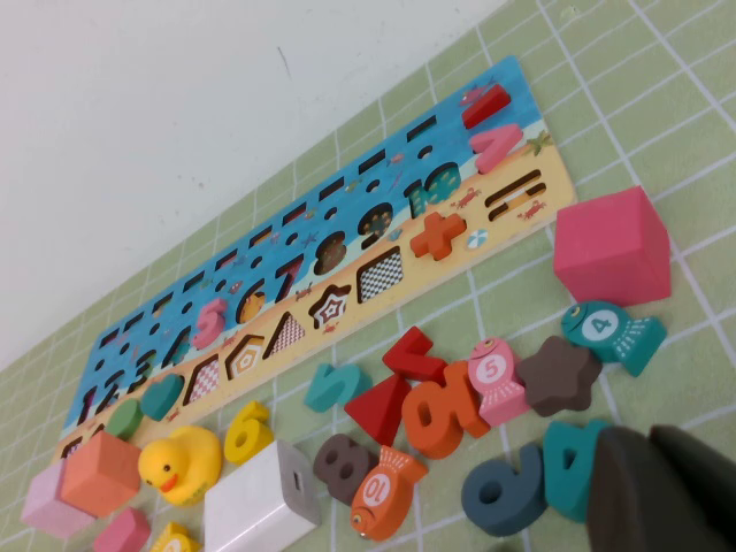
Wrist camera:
Tell me the distance from the camera to the spot at pixel [334, 418]. Answer in centimetres.
Answer: around 39.8cm
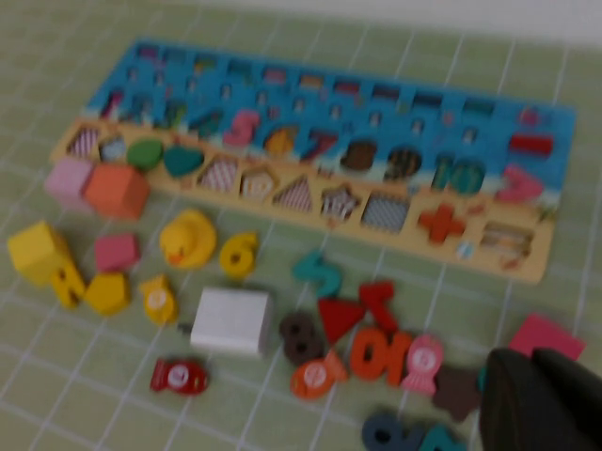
Tell me the distance from the camera to the spot at pixel [418, 108]. Answer in centimetres.
Answer: around 54.2cm
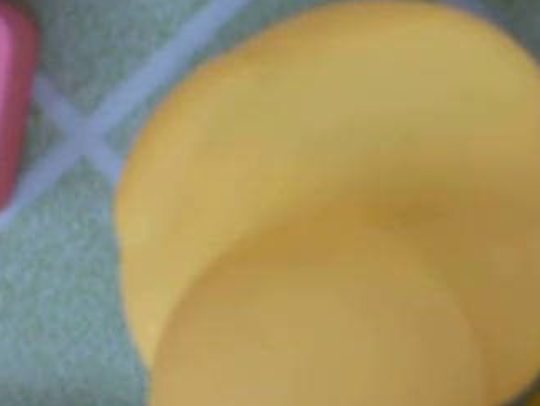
Tell me the distance from the camera to the spot at pixel [364, 137]. Answer in centimetres.
Answer: around 9.3cm
